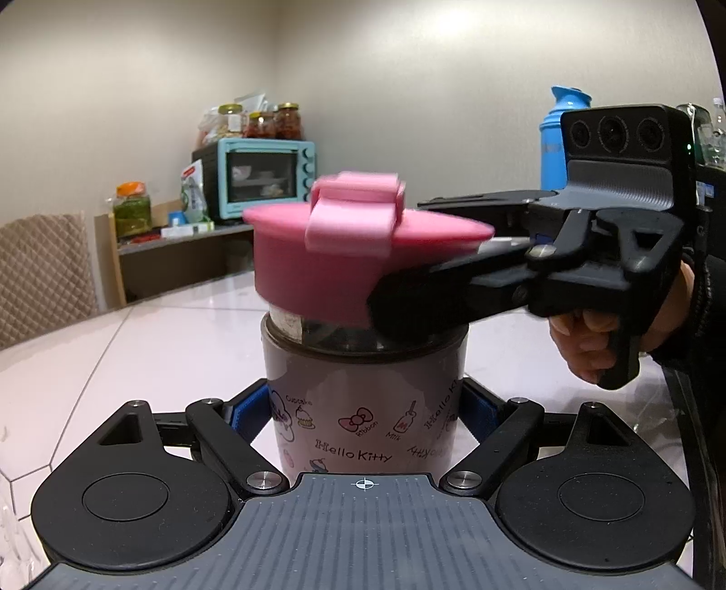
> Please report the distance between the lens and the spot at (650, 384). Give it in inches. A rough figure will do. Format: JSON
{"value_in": 9}
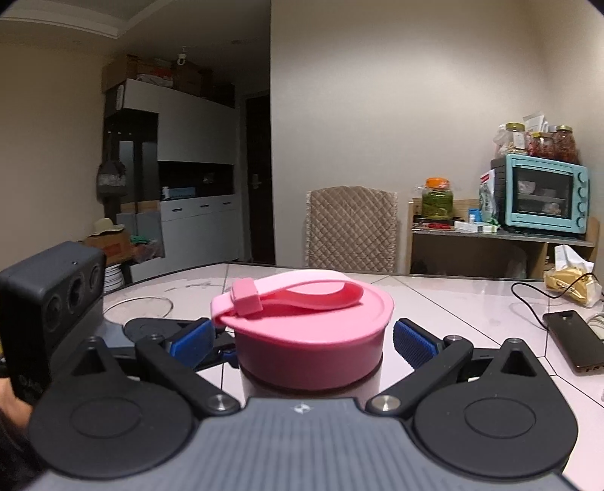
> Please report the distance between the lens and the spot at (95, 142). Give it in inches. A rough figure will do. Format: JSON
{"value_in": 66}
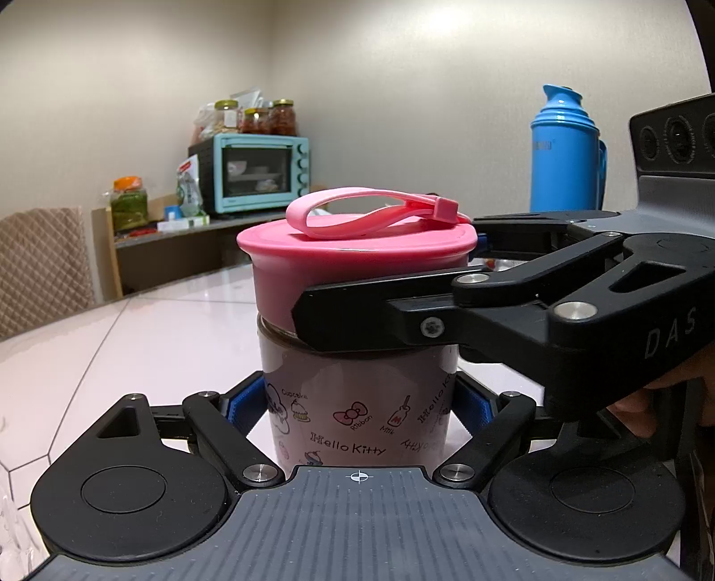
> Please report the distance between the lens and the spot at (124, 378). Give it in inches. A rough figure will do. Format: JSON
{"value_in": 10}
